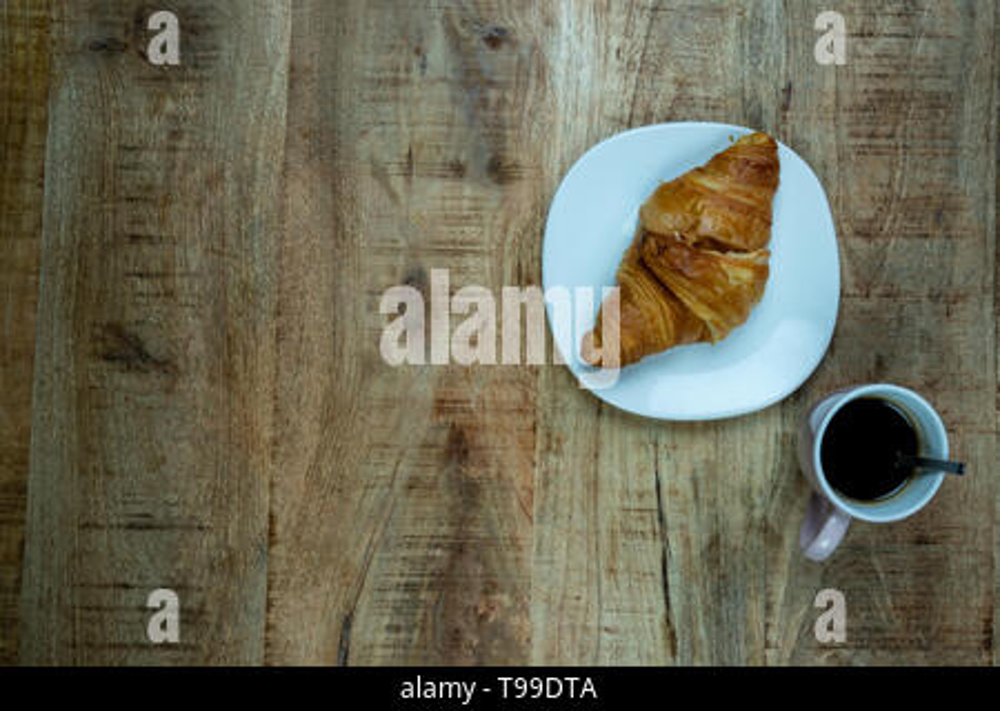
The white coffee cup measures 9 cm across.
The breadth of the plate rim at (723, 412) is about 20 cm.
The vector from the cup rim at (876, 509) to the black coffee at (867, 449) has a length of 4 cm.
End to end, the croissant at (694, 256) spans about 17 cm.
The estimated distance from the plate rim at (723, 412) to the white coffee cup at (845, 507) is 10 cm.
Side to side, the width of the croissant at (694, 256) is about 9 cm.
